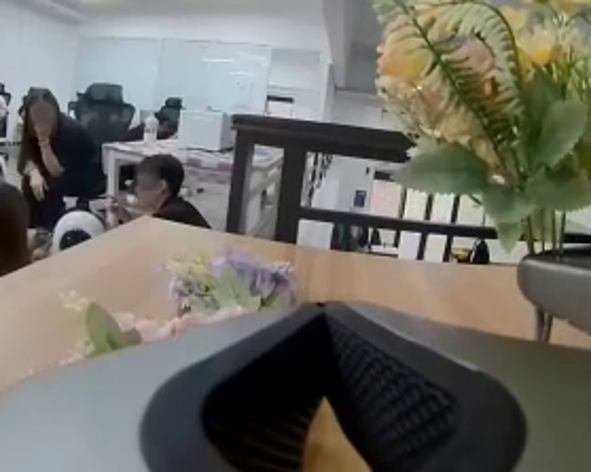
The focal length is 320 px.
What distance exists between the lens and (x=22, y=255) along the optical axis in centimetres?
69.2

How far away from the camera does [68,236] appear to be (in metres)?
1.457

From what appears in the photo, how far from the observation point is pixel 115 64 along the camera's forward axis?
485.4cm

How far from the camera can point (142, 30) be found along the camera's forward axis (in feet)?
15.170

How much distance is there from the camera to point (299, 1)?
427.2 centimetres

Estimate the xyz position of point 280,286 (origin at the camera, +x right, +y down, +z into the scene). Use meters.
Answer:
(-0.017, 0.058, 0.371)

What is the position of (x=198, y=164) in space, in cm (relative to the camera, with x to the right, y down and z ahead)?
(-52.2, -36.9, 163.4)

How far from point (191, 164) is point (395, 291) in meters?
1.401

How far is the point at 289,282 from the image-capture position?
383mm

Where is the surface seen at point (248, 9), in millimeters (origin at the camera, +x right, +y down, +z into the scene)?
(-816, -3706, 4376)

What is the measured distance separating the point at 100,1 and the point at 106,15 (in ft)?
1.195

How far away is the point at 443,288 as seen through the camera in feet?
1.775

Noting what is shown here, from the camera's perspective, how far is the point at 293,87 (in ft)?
16.125

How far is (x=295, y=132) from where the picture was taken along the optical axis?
774mm
